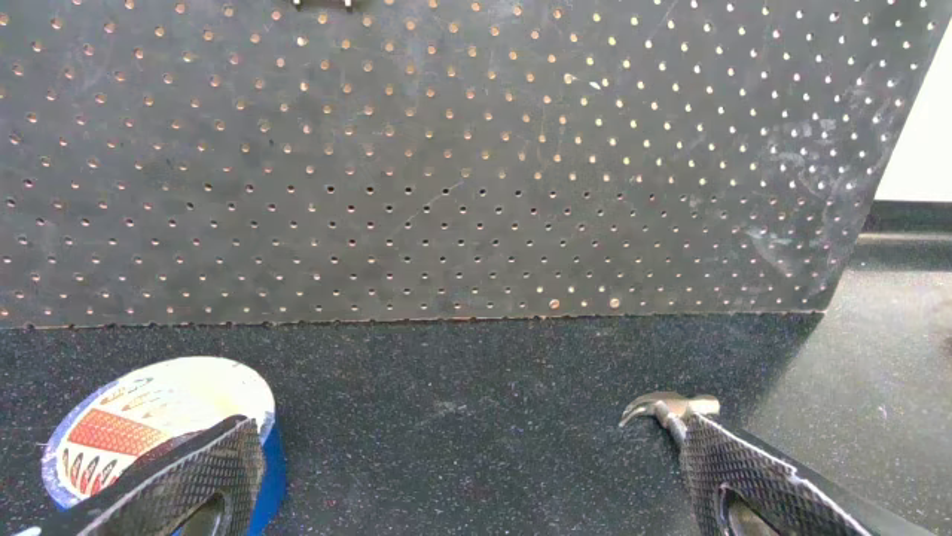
Operator: Straight-line distance, gripper fingertips to the pegboard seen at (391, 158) (cm)? Just the number.
Robot: 24.9
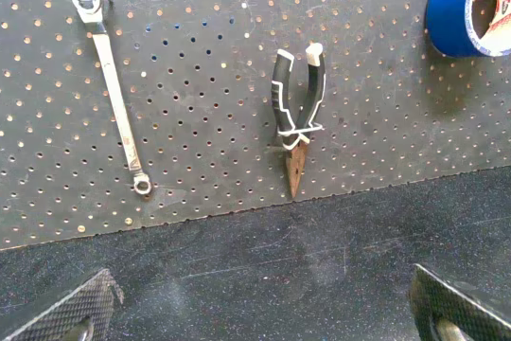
Operator: Straight-line distance, gripper fingertips to the blue tape roll (cm)? Just the number.
Robot: 32.4
